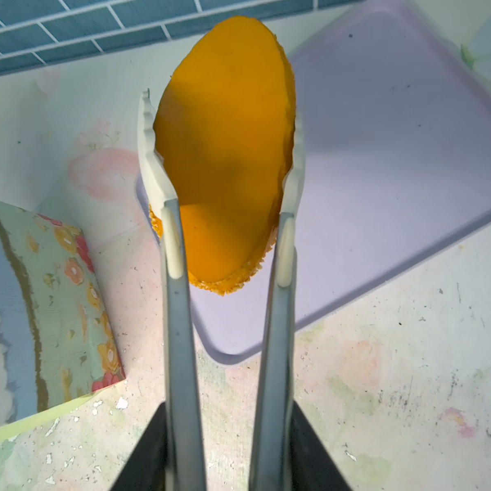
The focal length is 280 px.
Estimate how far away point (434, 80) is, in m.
0.303
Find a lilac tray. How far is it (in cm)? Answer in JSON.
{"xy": [423, 161], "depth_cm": 29.5}
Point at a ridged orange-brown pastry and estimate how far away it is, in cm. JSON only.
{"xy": [224, 120], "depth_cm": 13.8}
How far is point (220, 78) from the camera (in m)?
0.143
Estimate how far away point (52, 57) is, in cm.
46.7
